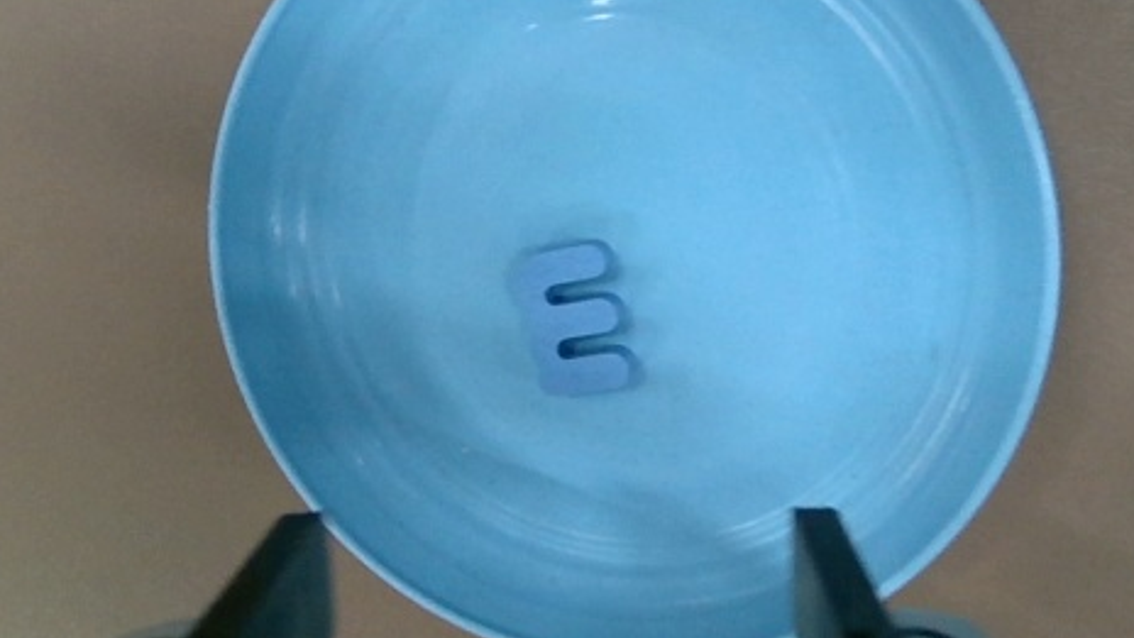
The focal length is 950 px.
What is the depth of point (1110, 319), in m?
0.222
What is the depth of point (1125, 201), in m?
0.219
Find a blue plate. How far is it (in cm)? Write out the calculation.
Pixel: (636, 218)
Opposite edges: (261, 429), (1006, 49)
Apparent size = sqrt((1006 - 261)^2 + (429 - 49)^2) = 836 px
True size ≈ 20.0 cm
Distance from the camera = focal length * true size / apparent size = 950 * 20.0 / 836 = 22.7 cm
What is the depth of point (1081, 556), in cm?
22.9
